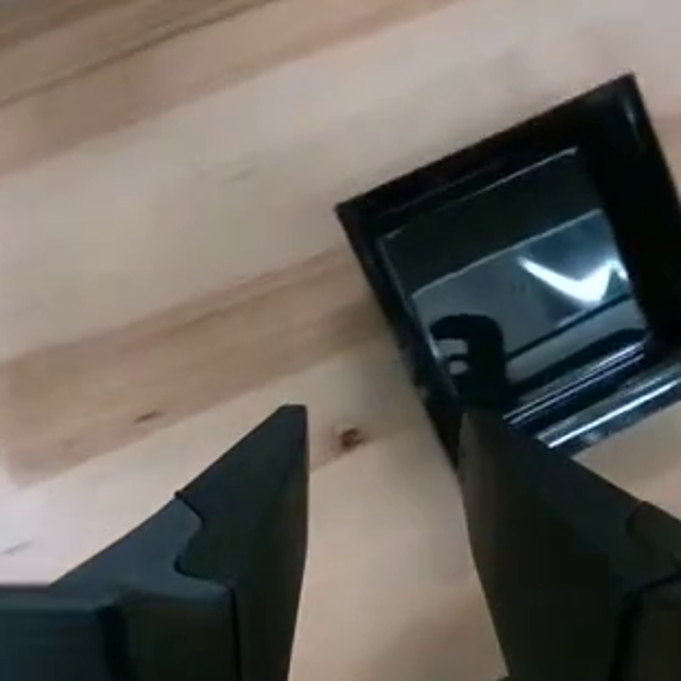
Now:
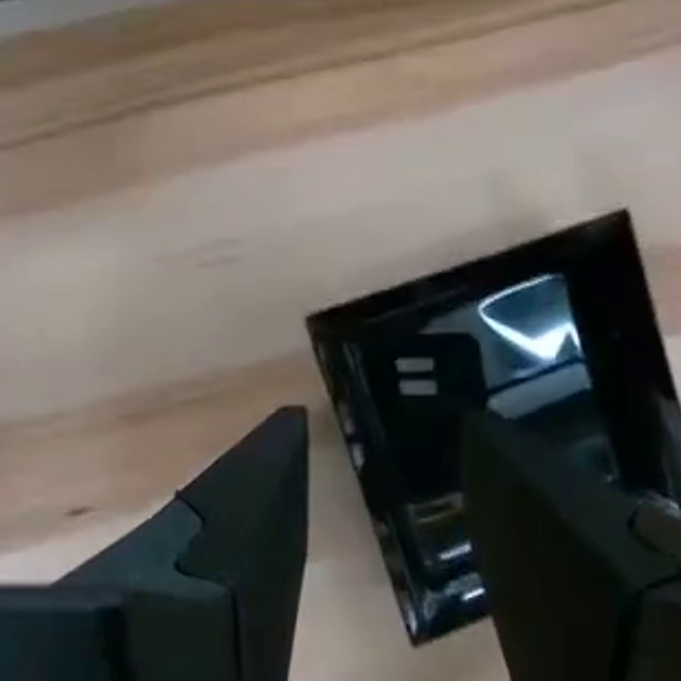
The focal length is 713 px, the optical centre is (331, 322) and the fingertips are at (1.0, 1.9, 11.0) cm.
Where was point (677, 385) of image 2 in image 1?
out of view
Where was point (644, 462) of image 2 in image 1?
[678, 324]
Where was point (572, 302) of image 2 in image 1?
[590, 171]
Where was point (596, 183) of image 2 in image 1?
[605, 54]
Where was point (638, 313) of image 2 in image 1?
[657, 183]
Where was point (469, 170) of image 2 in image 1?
[477, 56]
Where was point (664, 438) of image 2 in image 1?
out of view
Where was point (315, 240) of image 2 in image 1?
[337, 138]
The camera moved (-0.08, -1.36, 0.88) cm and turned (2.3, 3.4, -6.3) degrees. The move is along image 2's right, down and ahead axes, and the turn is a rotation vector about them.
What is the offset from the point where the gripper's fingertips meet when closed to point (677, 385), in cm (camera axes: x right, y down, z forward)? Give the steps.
Match in image 1: out of view, so can't triangulate
Estimated depth ≈ 14.0 cm
Right of the camera = (x − centre x) × depth ÷ focal length = (677 − 331) × 14.0 ÷ 713 = 6.8 cm
Down from the camera = (y − centre y) × depth ÷ focal length = (385 − 322) × 14.0 ÷ 713 = 1.2 cm
From the fingertips = (right, down, depth) − fingertips = (6.8, 1.2, 14.0) − (1.0, 1.9, 11.0) = (5.8, -0.7, 3.0) cm
If I closed now, would that point be between the fingertips? no
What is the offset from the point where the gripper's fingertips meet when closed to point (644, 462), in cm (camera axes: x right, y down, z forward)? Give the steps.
Match in image 1: (678, 324)
Lens distortion: small
Corrected for the turn = (678, 324) rotated by (-2.3, -3.4, 6.3) degrees = (624, 387)
Parallax in y = 387 − 462 = -75 px
Pixels from centre = 387 − 322 = 65 px
Depth = (focal length × move down − pixels from centre × move ahead) ÷ parallax = (713 × (-1.36) − 65 × 0.88) ÷ (-75) = (-969.68 − 57.2) ÷ (-75) = -1026.88 ÷ (-75) = 13.7 cm
Right of the camera = (x − centre x) × depth ÷ focal length = (644 − 331) × 13.7 ÷ 713 = 6.0 cm
Down from the camera = (y − centre y) × depth ÷ focal length = (462 − 322) × 13.7 ÷ 713 = 2.7 cm
From the fingertips = (right, down, depth) − fingertips = (6.0, 2.7, 13.7) − (1.0, 1.9, 11.0) = (5.0, 0.8, 2.7) cm
If I closed now, would that point be between the fingertips? no
